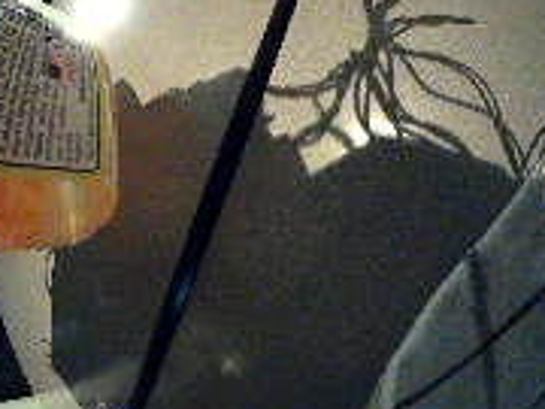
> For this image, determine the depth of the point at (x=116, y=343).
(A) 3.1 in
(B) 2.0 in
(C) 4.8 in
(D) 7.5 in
A
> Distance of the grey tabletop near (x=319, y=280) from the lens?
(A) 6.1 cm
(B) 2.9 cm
A
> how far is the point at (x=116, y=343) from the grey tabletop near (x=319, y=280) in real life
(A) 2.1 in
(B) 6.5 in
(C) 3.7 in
C
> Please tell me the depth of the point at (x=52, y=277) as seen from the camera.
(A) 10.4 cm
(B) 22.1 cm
A
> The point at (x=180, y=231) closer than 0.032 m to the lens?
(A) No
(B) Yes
A
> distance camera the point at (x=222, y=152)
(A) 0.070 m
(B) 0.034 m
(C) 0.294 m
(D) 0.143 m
A
